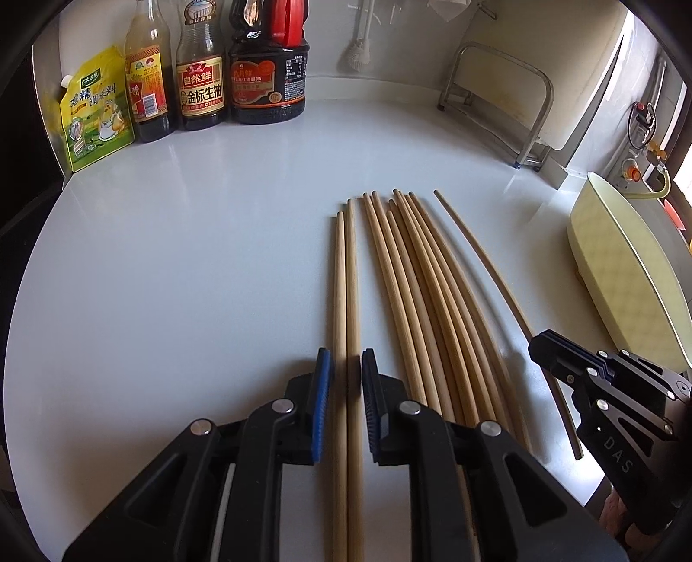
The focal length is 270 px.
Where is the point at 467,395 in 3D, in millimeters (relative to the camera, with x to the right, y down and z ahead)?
(64, 55, 120)

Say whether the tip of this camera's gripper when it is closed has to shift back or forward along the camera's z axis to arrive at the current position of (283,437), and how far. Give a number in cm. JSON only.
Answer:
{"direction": "back", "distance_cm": 6.1}

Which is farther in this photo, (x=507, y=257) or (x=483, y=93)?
(x=483, y=93)

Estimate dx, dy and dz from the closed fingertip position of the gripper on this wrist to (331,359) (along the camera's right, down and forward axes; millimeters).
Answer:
(-6, 1, 2)

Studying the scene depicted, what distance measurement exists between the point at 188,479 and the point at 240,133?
0.324 metres

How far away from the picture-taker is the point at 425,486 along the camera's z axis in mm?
47

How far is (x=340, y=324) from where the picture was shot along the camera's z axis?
0.141 metres

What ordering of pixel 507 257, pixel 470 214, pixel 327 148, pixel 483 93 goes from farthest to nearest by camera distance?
1. pixel 483 93
2. pixel 327 148
3. pixel 470 214
4. pixel 507 257

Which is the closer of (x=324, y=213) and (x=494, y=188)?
(x=324, y=213)

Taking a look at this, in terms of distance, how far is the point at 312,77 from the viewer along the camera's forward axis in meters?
0.313

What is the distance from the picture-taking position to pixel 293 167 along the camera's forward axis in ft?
0.726

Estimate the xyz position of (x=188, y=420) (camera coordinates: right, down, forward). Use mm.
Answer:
(-78, 65, 103)

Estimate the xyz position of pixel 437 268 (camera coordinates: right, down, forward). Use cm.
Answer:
(6.1, -1.4, 16.7)

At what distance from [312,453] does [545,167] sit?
20.02 inches

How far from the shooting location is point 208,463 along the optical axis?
0.177 feet

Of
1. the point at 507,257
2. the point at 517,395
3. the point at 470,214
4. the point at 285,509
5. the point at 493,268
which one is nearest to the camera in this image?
the point at 285,509

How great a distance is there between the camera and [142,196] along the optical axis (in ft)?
0.605

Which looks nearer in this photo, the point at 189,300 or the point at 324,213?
the point at 189,300

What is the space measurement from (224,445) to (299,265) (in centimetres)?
11.6

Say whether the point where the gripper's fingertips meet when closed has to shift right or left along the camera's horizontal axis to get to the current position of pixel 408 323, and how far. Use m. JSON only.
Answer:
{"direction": "right", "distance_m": 0.036}

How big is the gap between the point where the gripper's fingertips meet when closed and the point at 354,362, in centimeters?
0.5

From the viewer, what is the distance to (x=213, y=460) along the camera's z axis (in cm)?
5.9

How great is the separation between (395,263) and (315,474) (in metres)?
0.129

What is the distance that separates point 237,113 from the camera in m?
0.264

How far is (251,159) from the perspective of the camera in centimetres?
22.4

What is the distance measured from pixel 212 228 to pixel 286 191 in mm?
66

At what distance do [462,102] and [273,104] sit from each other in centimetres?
40.2
